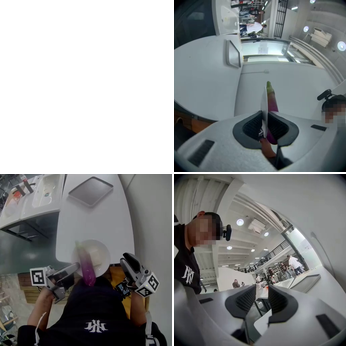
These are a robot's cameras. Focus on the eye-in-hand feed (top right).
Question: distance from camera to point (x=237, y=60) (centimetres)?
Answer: 71.2

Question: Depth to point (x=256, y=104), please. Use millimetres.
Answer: 729

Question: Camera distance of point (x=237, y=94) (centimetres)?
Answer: 79.3

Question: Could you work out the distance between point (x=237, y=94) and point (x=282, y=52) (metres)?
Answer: 2.421

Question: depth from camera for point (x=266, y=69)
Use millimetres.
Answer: 1085

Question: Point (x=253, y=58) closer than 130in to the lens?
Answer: Yes.

